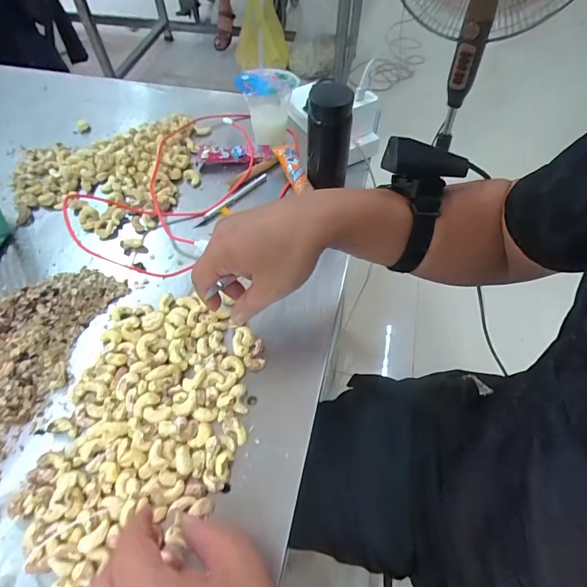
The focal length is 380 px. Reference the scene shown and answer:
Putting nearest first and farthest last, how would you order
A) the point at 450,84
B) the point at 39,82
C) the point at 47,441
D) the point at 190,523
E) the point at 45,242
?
the point at 190,523 < the point at 47,441 < the point at 45,242 < the point at 39,82 < the point at 450,84

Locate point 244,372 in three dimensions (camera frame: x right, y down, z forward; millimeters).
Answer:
(-52, 83, 397)

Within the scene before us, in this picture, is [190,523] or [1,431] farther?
[1,431]

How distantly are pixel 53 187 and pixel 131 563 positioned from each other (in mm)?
539

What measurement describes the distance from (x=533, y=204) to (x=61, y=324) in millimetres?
488

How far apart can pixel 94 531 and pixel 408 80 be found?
2.753 m

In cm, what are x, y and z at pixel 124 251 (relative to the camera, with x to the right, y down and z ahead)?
(-22.4, -5.5, 50.0)

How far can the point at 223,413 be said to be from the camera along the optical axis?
0.370 metres

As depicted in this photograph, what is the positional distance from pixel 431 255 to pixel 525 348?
0.317 metres

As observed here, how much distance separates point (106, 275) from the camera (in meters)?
0.487

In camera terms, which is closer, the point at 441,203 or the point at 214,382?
the point at 441,203

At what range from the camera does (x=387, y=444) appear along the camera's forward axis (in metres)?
0.418

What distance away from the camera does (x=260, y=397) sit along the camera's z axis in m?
0.389

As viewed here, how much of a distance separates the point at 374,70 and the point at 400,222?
2.350 metres

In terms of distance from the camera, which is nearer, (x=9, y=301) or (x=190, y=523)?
(x=190, y=523)

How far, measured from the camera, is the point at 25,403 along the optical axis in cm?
38.2

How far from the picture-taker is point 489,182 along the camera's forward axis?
0.370 meters

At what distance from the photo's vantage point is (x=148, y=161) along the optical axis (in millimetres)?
582

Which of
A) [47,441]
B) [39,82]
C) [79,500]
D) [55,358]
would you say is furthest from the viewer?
[39,82]

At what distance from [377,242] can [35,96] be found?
0.827 metres

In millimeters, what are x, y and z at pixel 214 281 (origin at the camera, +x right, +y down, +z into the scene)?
(-69, -11, 330)

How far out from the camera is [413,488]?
395 mm

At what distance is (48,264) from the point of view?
500 mm
